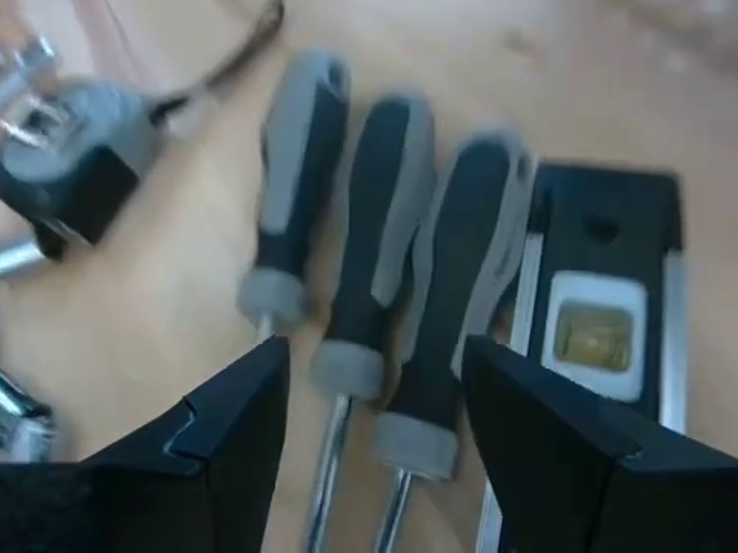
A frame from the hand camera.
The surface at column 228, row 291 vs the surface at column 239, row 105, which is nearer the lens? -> The surface at column 228, row 291.
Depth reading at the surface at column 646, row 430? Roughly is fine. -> The depth is 7 cm.
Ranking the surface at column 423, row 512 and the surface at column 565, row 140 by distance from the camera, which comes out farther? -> The surface at column 565, row 140 is the more distant one.
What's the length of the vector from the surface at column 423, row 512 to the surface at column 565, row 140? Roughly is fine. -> approx 13 cm
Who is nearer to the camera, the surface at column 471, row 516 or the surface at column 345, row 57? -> Should be the surface at column 471, row 516.
